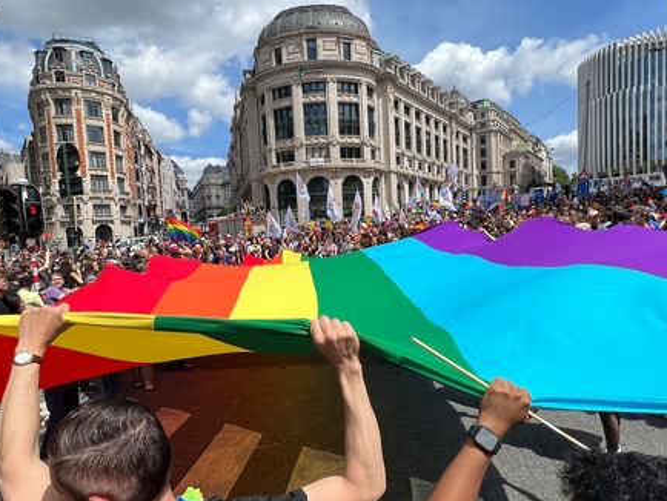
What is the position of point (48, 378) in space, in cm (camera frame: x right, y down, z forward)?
(-211, 95, 344)

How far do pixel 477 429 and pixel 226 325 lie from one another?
1319mm

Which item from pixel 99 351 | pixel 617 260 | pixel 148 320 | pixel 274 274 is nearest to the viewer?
pixel 148 320

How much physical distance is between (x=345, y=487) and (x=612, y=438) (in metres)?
3.81

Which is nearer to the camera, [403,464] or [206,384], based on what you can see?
[403,464]

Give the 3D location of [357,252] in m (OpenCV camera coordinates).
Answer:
(0.29, 0.03, 5.98)

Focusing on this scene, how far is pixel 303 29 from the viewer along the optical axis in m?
62.2

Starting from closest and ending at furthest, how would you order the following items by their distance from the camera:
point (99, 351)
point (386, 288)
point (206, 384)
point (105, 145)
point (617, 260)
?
1. point (99, 351)
2. point (617, 260)
3. point (386, 288)
4. point (206, 384)
5. point (105, 145)

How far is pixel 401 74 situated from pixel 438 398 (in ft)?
246

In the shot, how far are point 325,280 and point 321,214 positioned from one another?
59303 mm

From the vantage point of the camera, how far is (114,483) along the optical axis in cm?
133

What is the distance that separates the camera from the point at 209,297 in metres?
4.70

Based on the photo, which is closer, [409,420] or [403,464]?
[403,464]

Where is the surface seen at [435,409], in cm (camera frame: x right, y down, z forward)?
(130, 204, 601)

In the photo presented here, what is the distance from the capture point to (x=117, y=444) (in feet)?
4.40

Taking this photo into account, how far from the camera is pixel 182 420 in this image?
6039 mm

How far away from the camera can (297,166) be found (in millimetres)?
62690

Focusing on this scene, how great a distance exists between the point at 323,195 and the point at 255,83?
1844cm

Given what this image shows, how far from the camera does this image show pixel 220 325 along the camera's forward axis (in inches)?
92.6

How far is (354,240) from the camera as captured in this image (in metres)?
19.4

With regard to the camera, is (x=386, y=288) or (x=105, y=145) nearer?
(x=386, y=288)

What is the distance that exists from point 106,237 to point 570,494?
2896 inches

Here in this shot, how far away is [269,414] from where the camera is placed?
6.08 meters
